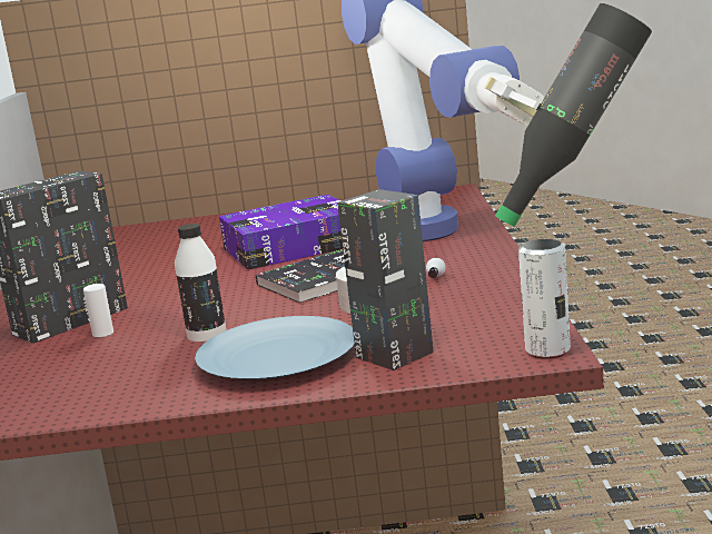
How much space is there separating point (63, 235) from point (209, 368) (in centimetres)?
37.4

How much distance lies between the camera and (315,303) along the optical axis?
4.818 ft

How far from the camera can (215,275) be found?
4.466 ft

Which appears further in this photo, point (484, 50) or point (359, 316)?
point (484, 50)

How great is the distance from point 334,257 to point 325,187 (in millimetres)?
478

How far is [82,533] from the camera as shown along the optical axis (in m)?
2.026

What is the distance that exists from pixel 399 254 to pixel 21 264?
0.573m

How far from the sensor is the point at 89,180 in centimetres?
146.9

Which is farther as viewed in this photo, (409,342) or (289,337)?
(289,337)

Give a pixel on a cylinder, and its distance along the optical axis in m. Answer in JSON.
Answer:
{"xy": [98, 310], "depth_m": 1.419}

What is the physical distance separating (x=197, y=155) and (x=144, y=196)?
0.142m

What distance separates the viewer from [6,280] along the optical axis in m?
1.442

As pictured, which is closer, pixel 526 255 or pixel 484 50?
pixel 526 255

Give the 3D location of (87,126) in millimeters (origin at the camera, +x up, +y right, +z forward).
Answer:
(284, -542, 2020)

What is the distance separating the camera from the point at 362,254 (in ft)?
3.872

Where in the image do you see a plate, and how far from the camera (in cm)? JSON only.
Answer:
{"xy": [275, 347], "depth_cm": 130.4}

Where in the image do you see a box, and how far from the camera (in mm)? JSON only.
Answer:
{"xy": [56, 254], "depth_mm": 1446}

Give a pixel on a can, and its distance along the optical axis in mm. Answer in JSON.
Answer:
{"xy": [544, 298], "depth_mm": 1153}

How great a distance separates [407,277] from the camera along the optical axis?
1.188 m

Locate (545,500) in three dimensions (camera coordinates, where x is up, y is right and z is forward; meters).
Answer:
(-0.542, 0.441, 2.331)

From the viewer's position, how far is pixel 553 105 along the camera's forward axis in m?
1.279
